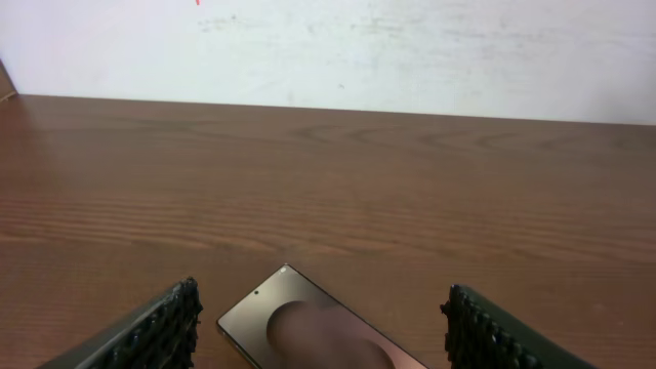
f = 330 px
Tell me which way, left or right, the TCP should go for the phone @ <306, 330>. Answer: left
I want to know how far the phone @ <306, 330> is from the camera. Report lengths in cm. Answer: 24.7
